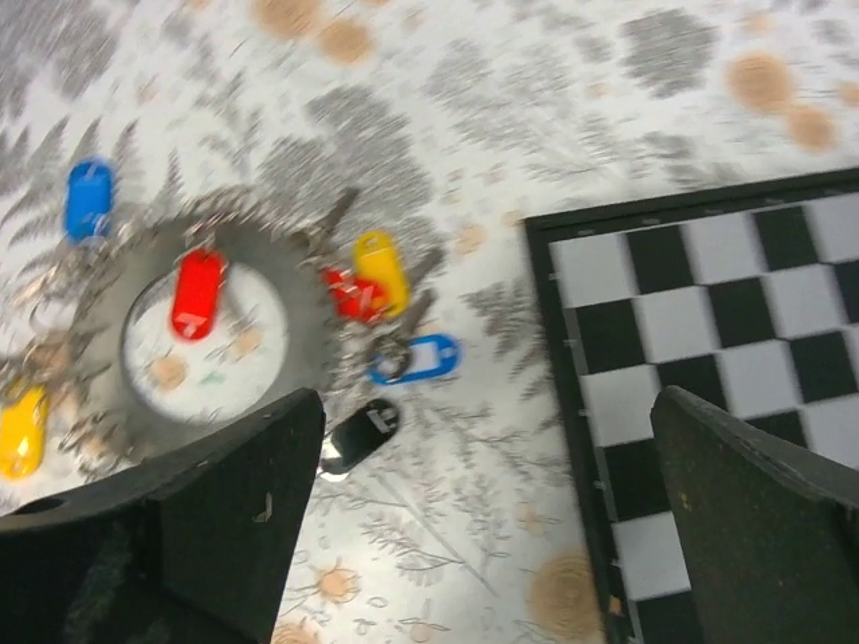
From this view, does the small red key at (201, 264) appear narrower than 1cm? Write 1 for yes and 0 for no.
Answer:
0
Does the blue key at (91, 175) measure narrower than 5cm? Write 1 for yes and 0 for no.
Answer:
1
